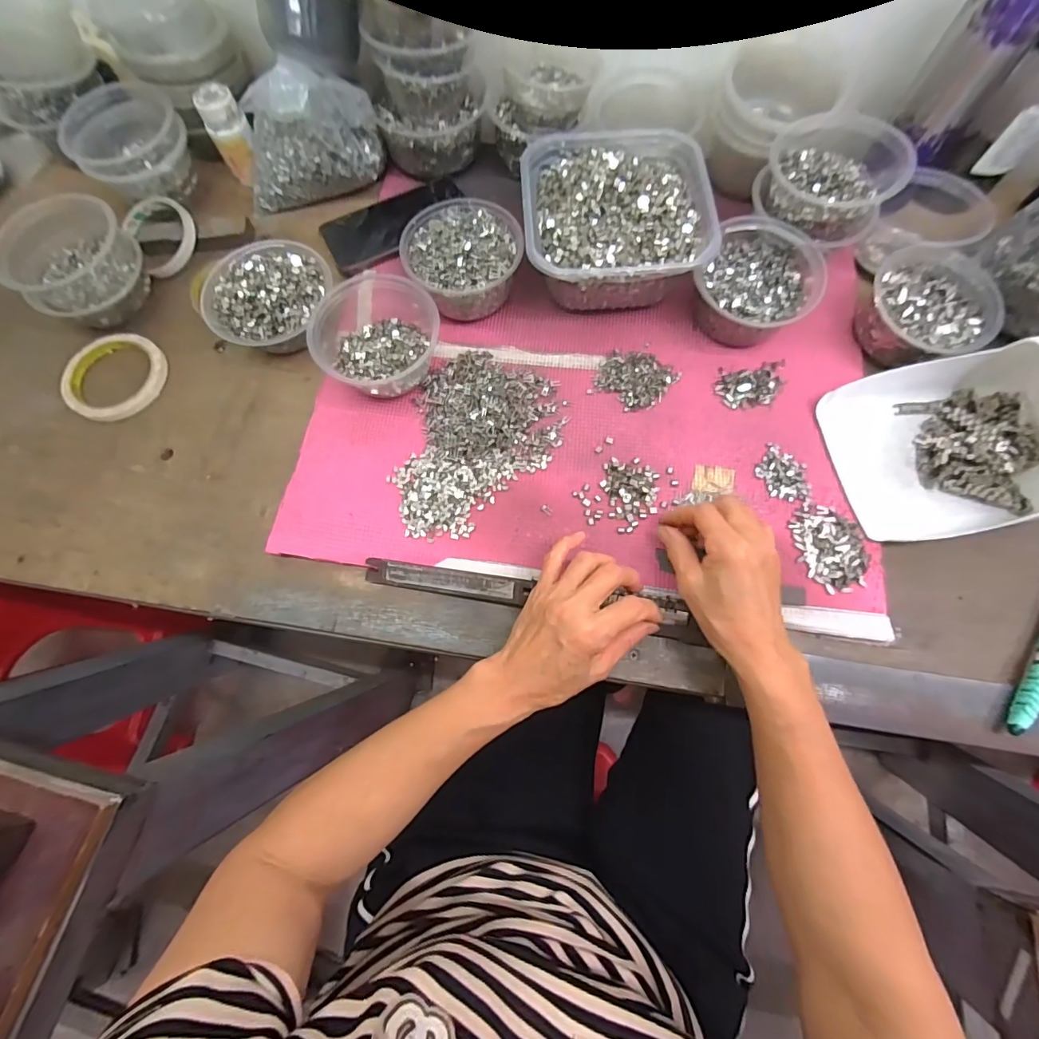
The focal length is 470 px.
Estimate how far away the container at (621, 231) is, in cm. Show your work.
Edge pixels: (523, 220), (719, 221)
Real size ≈ 19.8 cm
Size in pixels = √((719 − 523)² + (221 − 220)²) = 196 px
Distance from the camera = focal length × real size / size in pixels = 470 × 19.8 / 196 = 47.5 cm
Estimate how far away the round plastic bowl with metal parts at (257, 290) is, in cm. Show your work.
Edge pixels: (201, 286), (333, 285)
Real size ≈ 13.2 cm
Size in pixels = √((333 − 201)² + (286 − 285)²) = 132 px
Distance from the camera = focal length × real size / size in pixels = 470 × 13.2 / 132 = 47.0 cm
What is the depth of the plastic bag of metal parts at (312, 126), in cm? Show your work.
Edge pixels: (282, 56), (282, 212)
Real size ≈ 16.7 cm
Size in pixels = 212 − 56 = 156 px
Distance from the camera = focal length × real size / size in pixels = 470 × 16.7 / 156 = 50.3 cm
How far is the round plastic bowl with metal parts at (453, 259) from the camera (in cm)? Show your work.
Edge pixels: (399, 258), (522, 258)
Real size ≈ 12.4 cm
Size in pixels = 522 − 399 = 123 px
Distance from the camera = focal length × real size / size in pixels = 470 × 12.4 / 123 = 47.4 cm
